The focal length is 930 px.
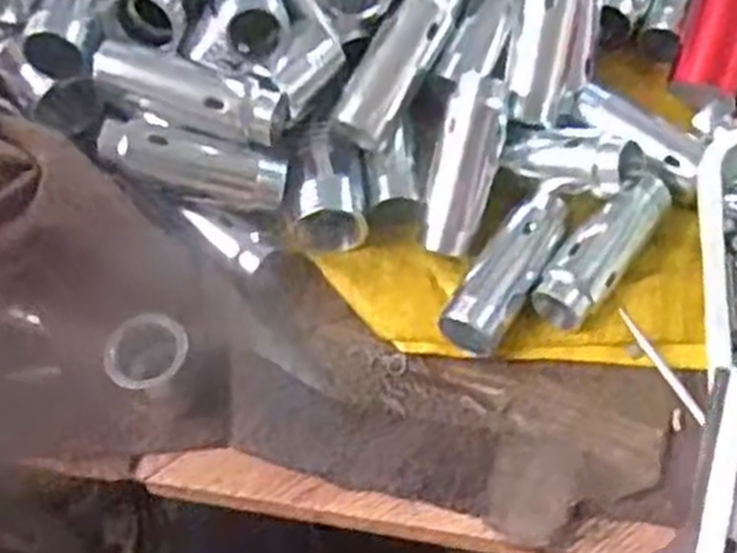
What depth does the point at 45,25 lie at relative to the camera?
0.37 meters

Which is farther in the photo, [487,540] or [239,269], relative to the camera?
[239,269]

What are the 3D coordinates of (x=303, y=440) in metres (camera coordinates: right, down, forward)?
(-0.024, 0.061, 0.343)

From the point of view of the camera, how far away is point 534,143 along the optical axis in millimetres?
377

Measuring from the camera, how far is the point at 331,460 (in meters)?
0.34

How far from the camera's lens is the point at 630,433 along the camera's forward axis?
33.4 centimetres

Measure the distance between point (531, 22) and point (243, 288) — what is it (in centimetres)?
15.5

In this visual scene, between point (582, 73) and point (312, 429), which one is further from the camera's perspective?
point (582, 73)

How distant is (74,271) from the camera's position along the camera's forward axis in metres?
0.35

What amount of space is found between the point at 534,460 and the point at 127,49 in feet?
0.73

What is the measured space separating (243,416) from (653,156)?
0.19 meters

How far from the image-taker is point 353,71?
0.38m

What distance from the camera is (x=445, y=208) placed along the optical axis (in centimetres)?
36.7

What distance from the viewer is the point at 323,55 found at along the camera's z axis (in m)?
0.37

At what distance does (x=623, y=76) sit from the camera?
418 mm

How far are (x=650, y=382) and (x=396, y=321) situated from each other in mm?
101

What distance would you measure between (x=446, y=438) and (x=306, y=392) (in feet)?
0.18

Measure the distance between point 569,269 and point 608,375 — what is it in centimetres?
4.3

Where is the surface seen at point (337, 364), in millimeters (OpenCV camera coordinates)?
(-12, 35, 365)

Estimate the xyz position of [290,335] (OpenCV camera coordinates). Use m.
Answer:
(-0.030, 0.024, 0.372)
